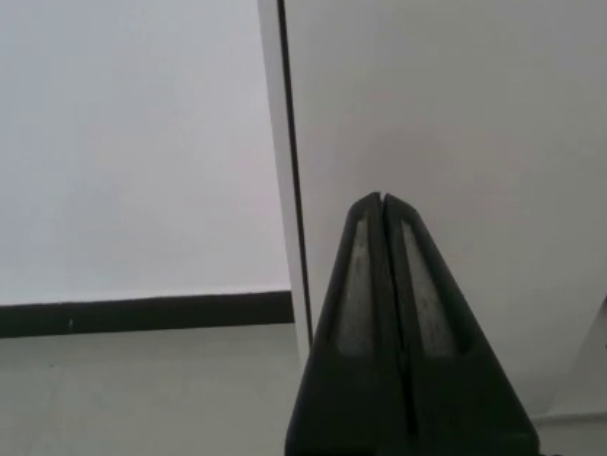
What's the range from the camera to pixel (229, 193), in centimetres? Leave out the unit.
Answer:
57.3
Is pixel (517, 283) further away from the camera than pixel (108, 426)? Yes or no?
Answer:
no
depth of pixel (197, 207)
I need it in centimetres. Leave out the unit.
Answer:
58.7
